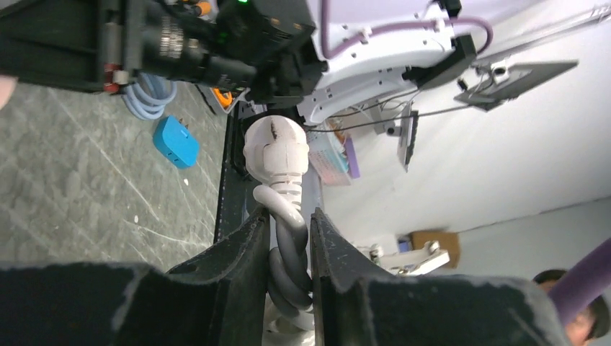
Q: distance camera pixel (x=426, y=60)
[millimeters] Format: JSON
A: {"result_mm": 388}
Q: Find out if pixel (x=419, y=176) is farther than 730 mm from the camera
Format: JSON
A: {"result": true}
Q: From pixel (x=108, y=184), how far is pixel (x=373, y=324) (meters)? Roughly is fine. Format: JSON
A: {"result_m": 0.35}
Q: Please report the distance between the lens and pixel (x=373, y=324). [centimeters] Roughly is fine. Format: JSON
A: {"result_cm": 3}
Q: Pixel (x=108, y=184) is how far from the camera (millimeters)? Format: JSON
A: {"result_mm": 317}
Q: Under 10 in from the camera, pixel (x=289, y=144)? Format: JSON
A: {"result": true}
